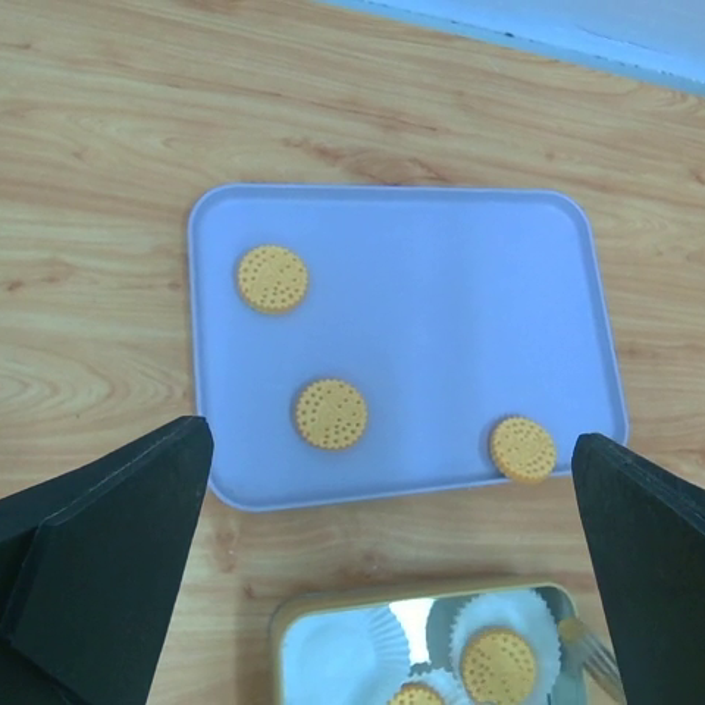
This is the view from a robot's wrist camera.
(1) Which of the gripper's sides, left or right, faces the cookie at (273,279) from the wrist camera's view?
1: right 2: left
Solution: 2
(2) Would telling the robot to swing its gripper rightward in the camera frame send it away from it or toward it, with respect to the cookie?
1: toward it 2: away from it
Solution: 2
